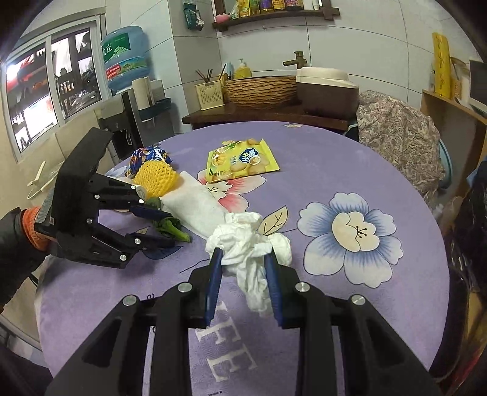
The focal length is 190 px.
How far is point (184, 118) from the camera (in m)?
0.879
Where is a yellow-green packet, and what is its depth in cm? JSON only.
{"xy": [240, 158], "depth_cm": 34.2}
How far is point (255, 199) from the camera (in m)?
0.265
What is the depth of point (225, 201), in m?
0.270
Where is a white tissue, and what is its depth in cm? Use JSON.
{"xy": [244, 246], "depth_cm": 10.4}
